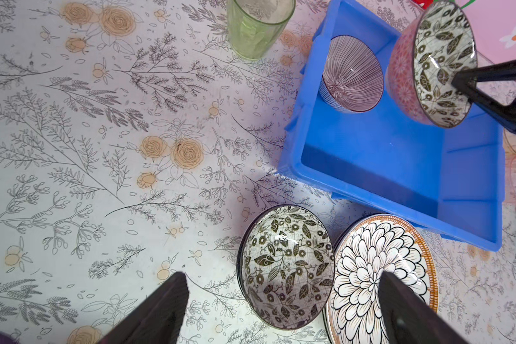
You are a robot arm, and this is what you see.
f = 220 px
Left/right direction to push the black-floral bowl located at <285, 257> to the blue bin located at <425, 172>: right.
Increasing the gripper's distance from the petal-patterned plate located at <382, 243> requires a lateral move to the left.
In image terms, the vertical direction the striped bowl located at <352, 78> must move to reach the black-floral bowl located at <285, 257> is down.
